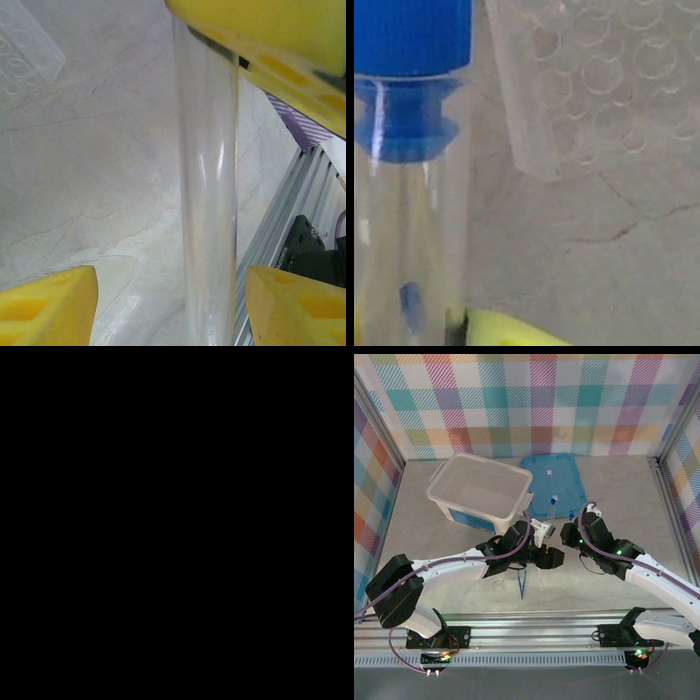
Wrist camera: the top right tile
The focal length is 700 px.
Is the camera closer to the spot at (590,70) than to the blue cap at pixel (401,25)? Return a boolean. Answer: false
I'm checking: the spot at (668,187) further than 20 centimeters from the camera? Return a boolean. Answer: true
